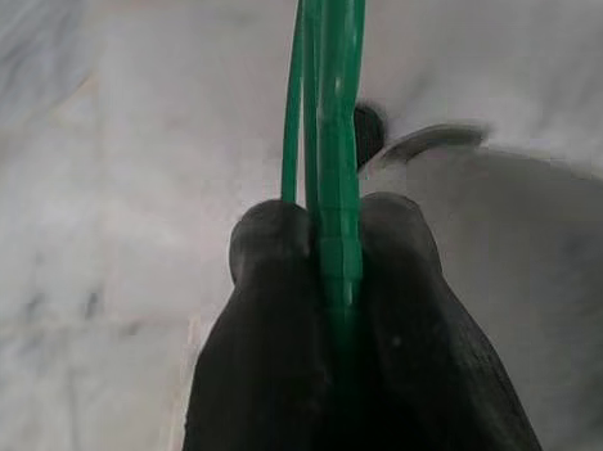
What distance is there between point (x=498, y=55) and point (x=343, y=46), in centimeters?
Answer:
It's about 58 cm.
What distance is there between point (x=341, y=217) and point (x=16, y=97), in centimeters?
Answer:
It's about 63 cm.
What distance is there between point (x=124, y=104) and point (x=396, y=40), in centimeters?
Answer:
It's about 32 cm.
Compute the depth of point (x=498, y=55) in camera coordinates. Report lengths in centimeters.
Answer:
Approximately 59 cm.
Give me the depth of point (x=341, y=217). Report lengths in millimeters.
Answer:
About 75 mm.
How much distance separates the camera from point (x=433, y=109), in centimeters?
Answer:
Approximately 60 cm.
